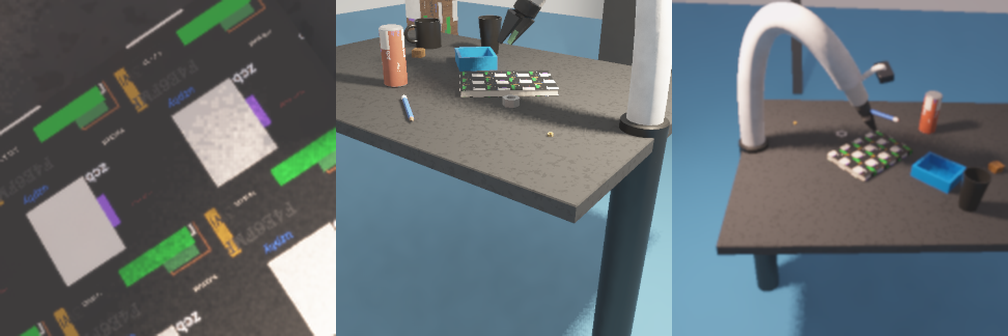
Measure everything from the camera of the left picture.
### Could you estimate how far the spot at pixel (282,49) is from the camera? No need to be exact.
0.27 m

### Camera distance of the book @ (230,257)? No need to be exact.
0.25 m

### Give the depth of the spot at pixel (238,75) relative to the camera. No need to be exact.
0.27 m

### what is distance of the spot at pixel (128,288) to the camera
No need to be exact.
0.26 m

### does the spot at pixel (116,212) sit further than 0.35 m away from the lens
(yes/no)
no

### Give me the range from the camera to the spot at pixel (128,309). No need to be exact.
0.26 m

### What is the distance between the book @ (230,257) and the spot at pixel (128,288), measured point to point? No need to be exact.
0.03 m

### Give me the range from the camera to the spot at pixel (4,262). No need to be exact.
0.27 m

